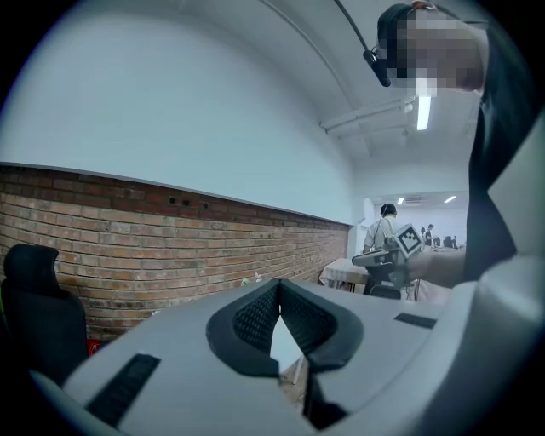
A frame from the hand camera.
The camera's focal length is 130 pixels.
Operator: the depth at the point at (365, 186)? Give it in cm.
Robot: 256.4cm
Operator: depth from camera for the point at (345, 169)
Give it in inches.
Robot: 89.2in
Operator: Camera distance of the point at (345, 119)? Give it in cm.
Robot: 141.1cm
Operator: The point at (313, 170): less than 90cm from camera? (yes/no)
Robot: No
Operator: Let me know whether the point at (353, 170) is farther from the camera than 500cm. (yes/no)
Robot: No
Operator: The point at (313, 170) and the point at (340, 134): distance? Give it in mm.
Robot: 1515mm
